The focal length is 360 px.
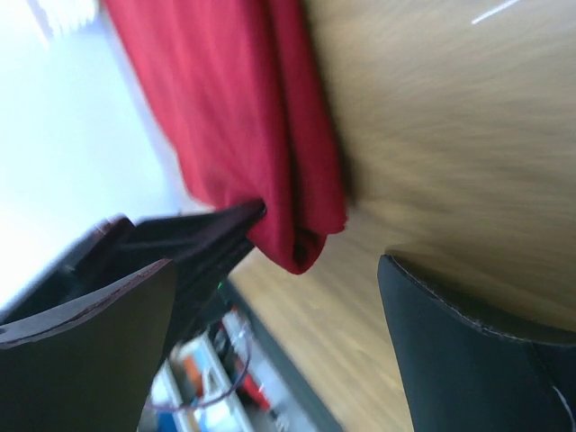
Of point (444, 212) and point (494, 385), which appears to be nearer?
point (494, 385)

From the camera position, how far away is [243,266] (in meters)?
0.39

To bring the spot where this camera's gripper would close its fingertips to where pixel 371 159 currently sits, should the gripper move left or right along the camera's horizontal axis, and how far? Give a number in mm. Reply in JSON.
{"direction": "right", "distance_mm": 32}

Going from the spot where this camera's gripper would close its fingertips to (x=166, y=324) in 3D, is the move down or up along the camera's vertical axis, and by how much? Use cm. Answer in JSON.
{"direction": "down", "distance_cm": 2.2}

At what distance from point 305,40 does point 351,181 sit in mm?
51

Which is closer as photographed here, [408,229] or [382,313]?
[408,229]

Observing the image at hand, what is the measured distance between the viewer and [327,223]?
0.476 feet

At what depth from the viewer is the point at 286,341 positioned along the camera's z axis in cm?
36.3

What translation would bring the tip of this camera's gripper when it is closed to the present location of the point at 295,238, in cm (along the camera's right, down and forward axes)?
(0.8, -1.0, 1.2)

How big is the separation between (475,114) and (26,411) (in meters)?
0.11

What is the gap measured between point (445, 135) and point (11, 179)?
30.71 inches

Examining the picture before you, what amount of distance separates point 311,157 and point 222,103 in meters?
0.06

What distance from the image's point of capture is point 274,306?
0.34 meters

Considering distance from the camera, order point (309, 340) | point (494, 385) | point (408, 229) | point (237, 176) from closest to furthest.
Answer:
point (494, 385) → point (408, 229) → point (237, 176) → point (309, 340)

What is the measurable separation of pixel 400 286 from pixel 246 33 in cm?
10.1

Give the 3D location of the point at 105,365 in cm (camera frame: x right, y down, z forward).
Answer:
(-4.8, 3.8, 9.2)

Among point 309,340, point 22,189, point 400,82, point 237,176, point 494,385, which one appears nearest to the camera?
point 494,385

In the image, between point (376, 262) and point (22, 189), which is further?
point (22, 189)

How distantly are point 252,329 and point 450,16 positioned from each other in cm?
53.2

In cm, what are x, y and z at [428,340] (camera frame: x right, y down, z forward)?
(3.9, 3.4, 9.8)

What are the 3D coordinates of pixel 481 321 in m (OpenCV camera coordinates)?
(0.043, 0.023, 0.079)

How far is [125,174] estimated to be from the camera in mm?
743

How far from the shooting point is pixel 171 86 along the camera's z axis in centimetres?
24.0

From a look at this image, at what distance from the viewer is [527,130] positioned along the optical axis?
2.74 inches

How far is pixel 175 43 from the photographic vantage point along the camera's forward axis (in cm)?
19.5

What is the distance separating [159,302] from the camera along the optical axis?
0.13 m

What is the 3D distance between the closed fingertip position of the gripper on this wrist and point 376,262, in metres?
0.04
